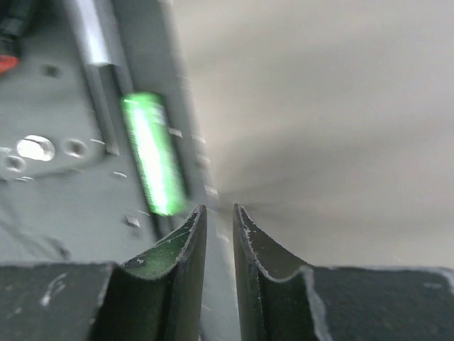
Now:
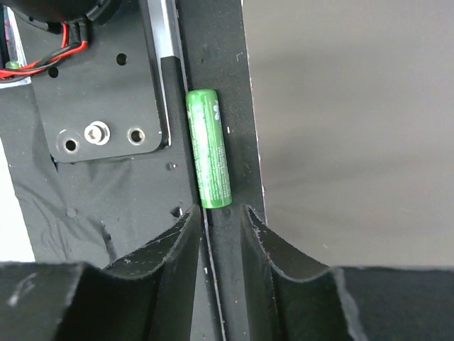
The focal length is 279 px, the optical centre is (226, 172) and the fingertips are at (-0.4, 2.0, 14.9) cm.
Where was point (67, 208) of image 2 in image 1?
[20, 226]
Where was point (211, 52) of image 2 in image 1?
[150, 55]
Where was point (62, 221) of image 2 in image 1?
[17, 240]
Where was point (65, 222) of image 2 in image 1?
[20, 240]
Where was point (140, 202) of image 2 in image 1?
[92, 214]
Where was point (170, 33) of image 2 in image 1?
[103, 40]
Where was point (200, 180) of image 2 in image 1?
[148, 186]
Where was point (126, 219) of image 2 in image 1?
[81, 233]
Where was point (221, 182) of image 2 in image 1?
[172, 186]
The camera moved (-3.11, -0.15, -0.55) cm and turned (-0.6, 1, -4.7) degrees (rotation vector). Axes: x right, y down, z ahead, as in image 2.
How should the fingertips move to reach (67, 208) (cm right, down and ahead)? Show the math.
Match in image 1: (20, 226)
Lens distortion: small
Without the rotation = (20, 226) rotated by (0.6, -1, 4.7) degrees = (9, 206)
Disparity in x = 9 - 67 = -58 px
Pixels from centre = 9 - 226 = -217 px
Depth = (focal length × move right - pixels from centre × move ahead) / disparity = (279 × (-3.11) - (-217) × (-0.55)) / (-58) = (-867.69 - 119.35) / (-58) = -987.04 / (-58) = 17.0 cm
Right of the camera ≈ -9.9 cm
Down from the camera ≈ 2.2 cm
From the fingertips = (right, down, depth) - fingertips = (-9.9, 2.2, 17.0) - (-0.4, 2.0, 14.9) = (-9.5, 0.2, 2.1) cm
If I closed now, would that point be between the fingertips? no
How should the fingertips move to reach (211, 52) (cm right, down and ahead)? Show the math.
Match in image 1: (150, 55)
Lens distortion: small
Without the rotation = (150, 55) rotated by (0.6, -1, 4.7) degrees = (154, 45)
Disparity in x = 154 - 211 = -57 px
Pixels from centre = 154 - 226 = -72 px
Depth = (focal length × move right - pixels from centre × move ahead) / disparity = (279 × (-3.11) - (-72) × (-0.55)) / (-57) = (-867.69 - 39.6) / (-57) = -907.29 / (-57) = 15.9 cm
Right of the camera = (x - centre x) × depth / focal length = (211 - 226) × 15.9 / 279 = -0.9 cm
Down from the camera = (y - centre y) × depth / focal length = (52 - 172) × 15.9 / 279 = -6.8 cm
From the fingertips = (right, down, depth) - fingertips = (-0.9, -6.8, 15.9) - (-0.4, 2.0, 14.9) = (-0.5, -8.8, 1.0) cm
If I closed now, would that point be between the fingertips? no
